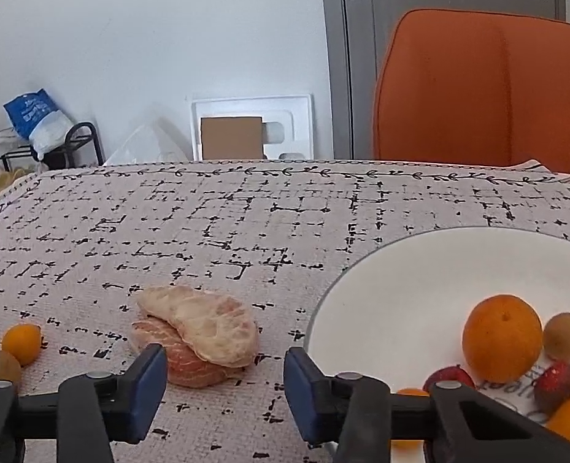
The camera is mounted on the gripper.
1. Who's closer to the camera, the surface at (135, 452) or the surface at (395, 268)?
The surface at (135, 452).
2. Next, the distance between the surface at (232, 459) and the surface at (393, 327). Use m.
0.103m.
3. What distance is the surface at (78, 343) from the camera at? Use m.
0.249m.
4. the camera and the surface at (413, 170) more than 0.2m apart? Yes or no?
Yes.
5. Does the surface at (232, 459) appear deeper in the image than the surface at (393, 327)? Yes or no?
No.
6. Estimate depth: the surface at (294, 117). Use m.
1.658m.
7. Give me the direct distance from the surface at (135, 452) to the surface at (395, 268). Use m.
0.163m.
